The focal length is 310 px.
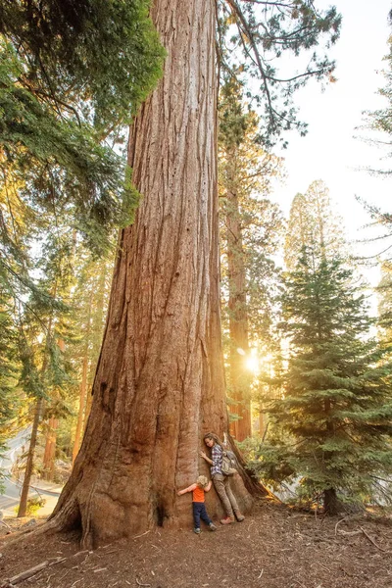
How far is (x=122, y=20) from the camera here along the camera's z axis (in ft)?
7.18

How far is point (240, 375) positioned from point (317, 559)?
6.24 meters

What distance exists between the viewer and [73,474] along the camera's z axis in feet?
11.6

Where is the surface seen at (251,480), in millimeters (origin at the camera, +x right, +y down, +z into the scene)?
(735, 2477, 4121)

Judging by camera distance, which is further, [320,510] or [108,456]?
[320,510]

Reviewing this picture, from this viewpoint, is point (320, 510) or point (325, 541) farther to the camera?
point (320, 510)

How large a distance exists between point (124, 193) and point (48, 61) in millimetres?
1364

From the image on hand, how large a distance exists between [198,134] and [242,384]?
22.2ft

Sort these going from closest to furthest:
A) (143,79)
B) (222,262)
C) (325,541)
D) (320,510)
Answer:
(143,79) → (325,541) → (320,510) → (222,262)

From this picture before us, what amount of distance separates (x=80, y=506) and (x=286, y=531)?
7.15 ft

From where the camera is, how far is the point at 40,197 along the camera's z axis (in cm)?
325

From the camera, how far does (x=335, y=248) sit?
706 inches

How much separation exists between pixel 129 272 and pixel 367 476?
3711 millimetres

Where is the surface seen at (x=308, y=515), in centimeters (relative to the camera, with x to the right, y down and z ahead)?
(137, 271, 379)

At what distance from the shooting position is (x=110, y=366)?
356 cm

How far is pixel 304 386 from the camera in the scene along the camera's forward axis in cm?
432

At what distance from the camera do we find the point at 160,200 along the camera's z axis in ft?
12.7

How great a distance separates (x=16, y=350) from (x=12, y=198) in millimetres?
3083

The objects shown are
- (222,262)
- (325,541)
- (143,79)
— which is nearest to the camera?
(143,79)

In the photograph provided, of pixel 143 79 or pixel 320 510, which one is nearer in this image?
pixel 143 79

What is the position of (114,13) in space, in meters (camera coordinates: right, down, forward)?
(-0.57, -1.95, 2.15)

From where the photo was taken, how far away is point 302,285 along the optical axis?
4738 mm

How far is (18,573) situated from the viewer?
8.43ft
